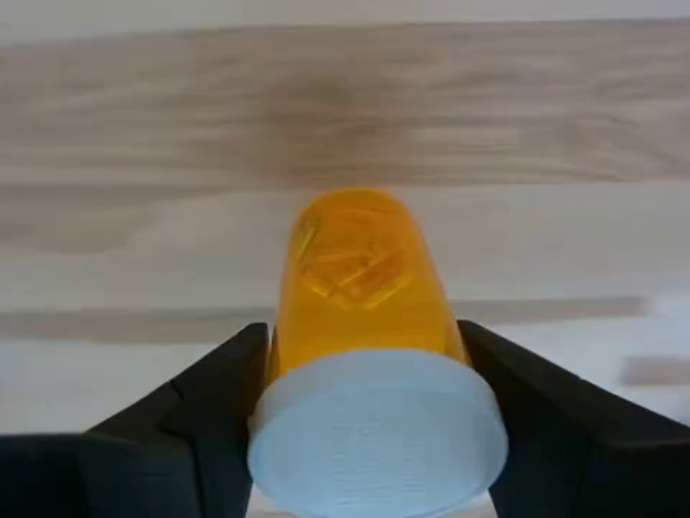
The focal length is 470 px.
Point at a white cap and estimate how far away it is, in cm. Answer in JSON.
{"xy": [378, 443], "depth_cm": 7.7}
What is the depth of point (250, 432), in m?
0.08
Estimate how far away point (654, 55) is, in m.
0.12
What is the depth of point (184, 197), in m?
0.15
